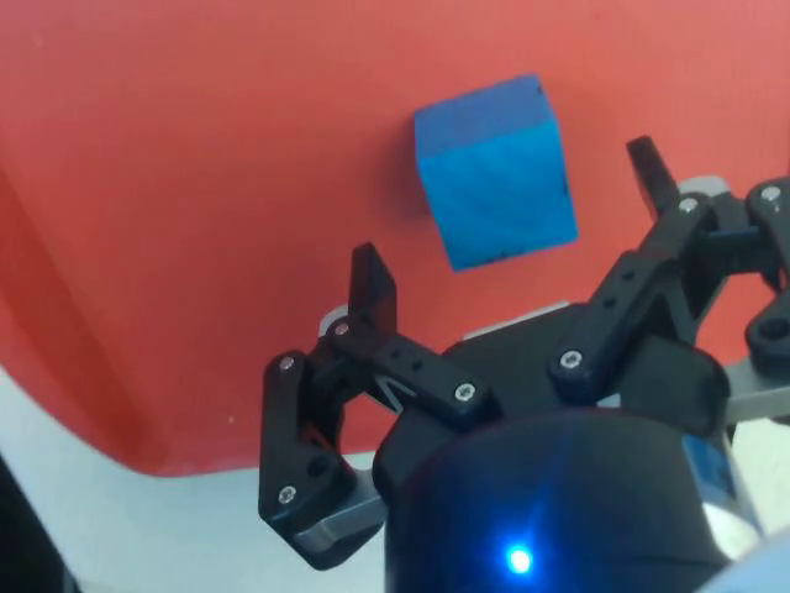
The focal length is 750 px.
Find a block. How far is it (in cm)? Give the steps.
Location: (496, 169)
Edge pixels: (424, 190), (563, 155)
Apparent span = sqrt((563 - 424)**2 + (190 - 155)**2) = 143 px
Real span ~ 4.6 cm
Depth = focal length * real span / apparent span = 750 * 4.6 / 143 = 24.1 cm
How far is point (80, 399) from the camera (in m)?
0.360
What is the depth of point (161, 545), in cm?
46.3
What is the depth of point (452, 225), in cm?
25.9
